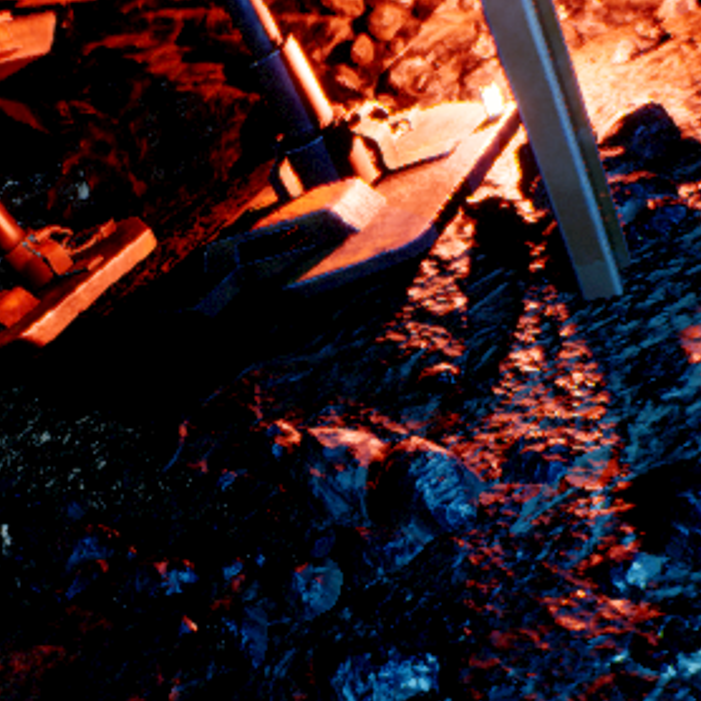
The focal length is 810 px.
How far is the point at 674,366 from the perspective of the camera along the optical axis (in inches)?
89.4

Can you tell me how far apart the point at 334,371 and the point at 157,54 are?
16.4 feet

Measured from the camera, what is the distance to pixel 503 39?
7.50 feet

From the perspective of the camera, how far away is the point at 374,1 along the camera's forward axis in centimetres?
591

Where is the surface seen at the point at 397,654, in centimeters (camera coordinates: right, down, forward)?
(9, 67, 176)

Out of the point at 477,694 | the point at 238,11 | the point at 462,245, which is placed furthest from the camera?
the point at 238,11

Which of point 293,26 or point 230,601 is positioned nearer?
point 230,601

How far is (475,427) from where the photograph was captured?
243cm

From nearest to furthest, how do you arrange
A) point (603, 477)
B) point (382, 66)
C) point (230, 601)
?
1. point (603, 477)
2. point (230, 601)
3. point (382, 66)

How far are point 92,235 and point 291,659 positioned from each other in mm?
5140

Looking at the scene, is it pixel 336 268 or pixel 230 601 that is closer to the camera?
pixel 230 601

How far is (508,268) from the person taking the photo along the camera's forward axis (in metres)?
3.05

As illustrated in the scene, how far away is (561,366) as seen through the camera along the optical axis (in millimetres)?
2463

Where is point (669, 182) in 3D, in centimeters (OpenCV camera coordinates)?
(104, -54, 301)

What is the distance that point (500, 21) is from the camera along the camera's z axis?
2261mm

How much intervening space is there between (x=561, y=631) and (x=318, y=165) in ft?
10.1

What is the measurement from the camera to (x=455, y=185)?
12.3 ft

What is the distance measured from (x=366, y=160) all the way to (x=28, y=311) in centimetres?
252

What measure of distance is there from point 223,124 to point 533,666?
617 cm

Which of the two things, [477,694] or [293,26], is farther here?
[293,26]

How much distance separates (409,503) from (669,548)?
62 centimetres

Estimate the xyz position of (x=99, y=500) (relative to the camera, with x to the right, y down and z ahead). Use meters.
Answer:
(-1.01, 0.61, 3.07)

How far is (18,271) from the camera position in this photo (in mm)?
5717
